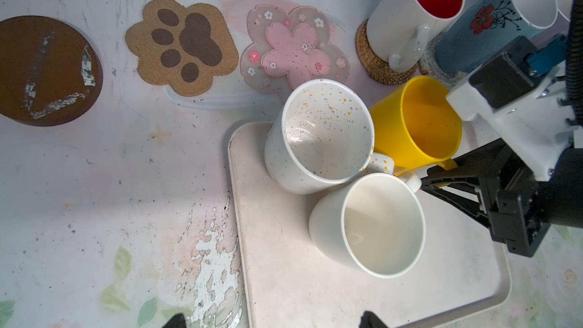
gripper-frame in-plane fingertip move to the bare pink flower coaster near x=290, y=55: 0.023 m to the right, 0.096 m up
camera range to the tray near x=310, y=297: 0.267 m
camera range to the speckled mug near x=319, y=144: 0.286 m
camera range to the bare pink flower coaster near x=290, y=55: 0.308 m
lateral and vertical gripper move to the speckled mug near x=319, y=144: 0.058 m to the right, 0.002 m up
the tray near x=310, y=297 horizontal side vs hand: right
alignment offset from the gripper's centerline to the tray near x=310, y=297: 0.044 m to the right, 0.143 m down
